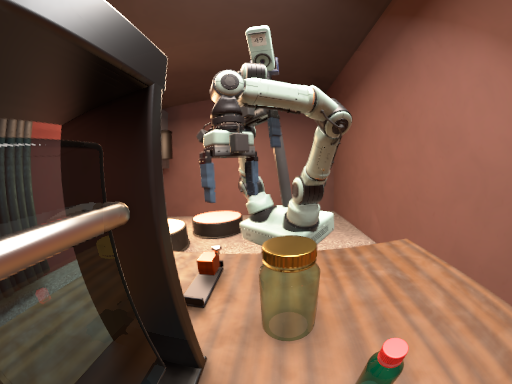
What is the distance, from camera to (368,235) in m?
2.550

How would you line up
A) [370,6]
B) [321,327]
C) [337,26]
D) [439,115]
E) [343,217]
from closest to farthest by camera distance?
[321,327], [439,115], [370,6], [337,26], [343,217]

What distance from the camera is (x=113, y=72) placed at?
83 millimetres

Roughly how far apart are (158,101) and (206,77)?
12.155 ft

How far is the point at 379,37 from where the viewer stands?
147.5 cm

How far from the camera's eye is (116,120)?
123 millimetres

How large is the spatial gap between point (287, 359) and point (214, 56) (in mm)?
3247

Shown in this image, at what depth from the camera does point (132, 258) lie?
13.6cm

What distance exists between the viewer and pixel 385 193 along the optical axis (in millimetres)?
2069

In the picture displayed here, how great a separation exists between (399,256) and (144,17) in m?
2.702

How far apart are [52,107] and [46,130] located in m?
3.055

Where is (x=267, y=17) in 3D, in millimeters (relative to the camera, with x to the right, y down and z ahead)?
(131, -1994, 1606)

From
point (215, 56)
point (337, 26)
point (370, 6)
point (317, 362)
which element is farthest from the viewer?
point (215, 56)

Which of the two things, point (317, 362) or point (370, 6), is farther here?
point (370, 6)

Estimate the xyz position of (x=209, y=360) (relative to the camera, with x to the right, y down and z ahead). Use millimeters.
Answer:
(-57, 205, 171)

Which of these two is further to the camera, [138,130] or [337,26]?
[337,26]

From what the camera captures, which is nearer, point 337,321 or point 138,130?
point 138,130

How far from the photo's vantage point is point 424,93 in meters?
1.108

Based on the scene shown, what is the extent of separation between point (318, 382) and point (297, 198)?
627 mm

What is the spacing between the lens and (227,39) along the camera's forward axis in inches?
79.43

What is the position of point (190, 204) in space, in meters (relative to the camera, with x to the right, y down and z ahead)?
(-1.623, 0.310, 4.659)

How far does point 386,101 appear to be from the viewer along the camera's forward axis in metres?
1.770

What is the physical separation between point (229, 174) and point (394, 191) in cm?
345.2
